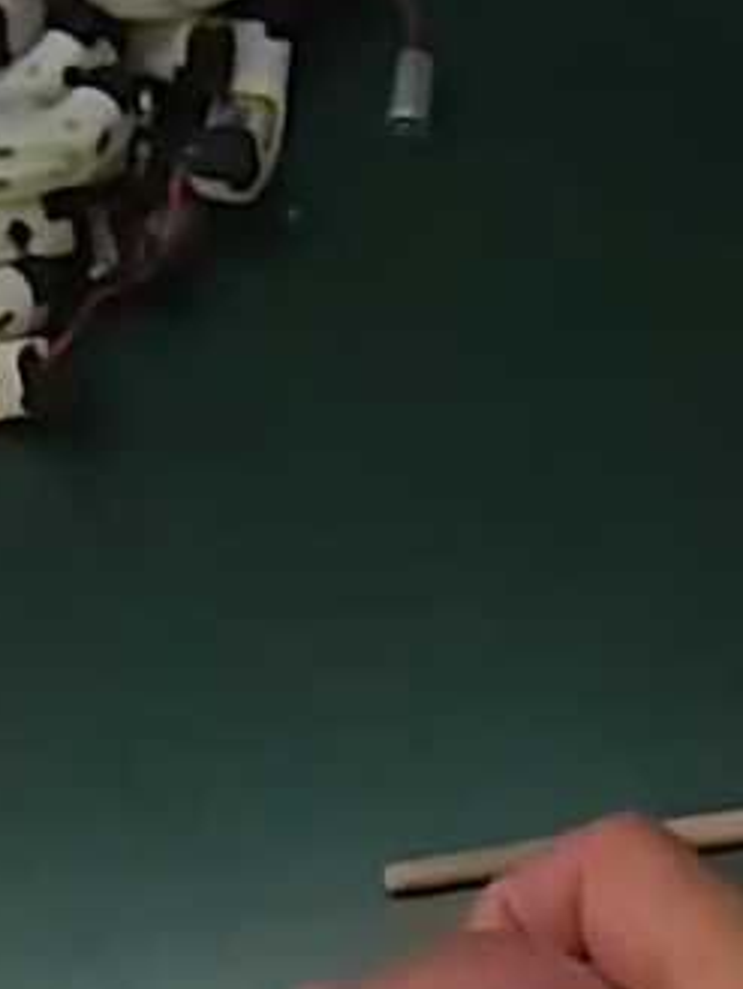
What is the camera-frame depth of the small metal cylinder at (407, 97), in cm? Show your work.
Edge pixels: (419, 47), (404, 137)
True size parallel to the image plane ≈ 2.1 cm
Size in the image = √((419 − 404)² + (137 − 47)²) = 91 px
Focal length ≈ 1820 px
Depth = focal length × true size / size in the image = 1820 × 2.1 / 91 = 42.0 cm
